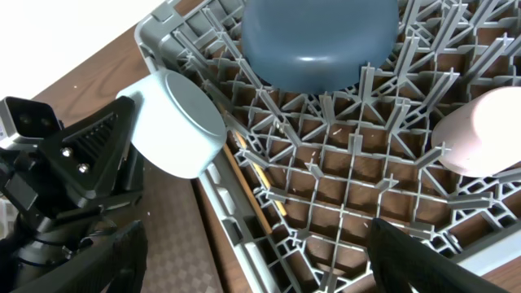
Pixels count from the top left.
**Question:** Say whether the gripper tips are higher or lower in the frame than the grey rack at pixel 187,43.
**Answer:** The gripper tips are lower in the frame.

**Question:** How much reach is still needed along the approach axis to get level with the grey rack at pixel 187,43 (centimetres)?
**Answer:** Along the gripper's pointing direction, the grey rack at pixel 187,43 lies ahead of the fingertips by 35.1 cm.

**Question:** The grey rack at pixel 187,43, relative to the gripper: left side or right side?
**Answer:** To center on the grey rack at pixel 187,43, the arm must translate left.

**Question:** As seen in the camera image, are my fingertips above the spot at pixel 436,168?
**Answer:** No.

